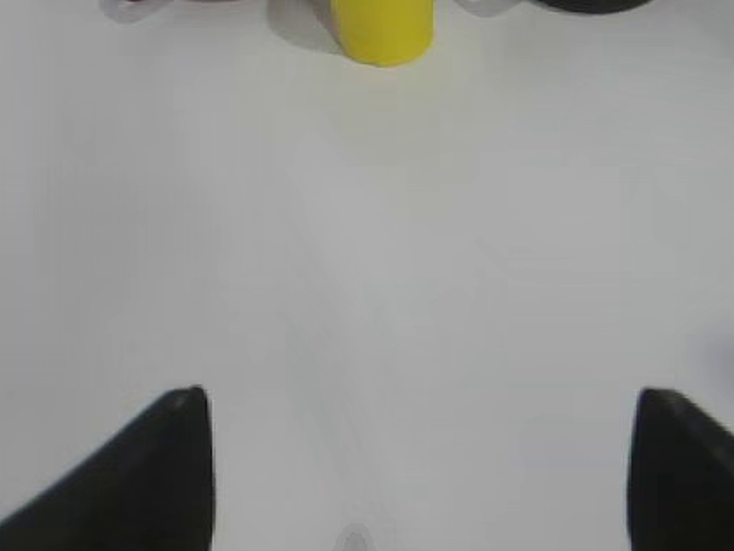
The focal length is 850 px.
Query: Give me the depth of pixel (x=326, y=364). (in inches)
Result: 12.7 inches
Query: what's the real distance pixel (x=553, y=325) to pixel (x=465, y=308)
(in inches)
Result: 1.3 inches
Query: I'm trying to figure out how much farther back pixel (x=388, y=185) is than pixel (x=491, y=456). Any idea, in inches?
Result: 3.1 inches
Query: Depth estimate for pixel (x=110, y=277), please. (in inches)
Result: 14.1 inches
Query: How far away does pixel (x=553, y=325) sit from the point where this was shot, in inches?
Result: 12.7 inches
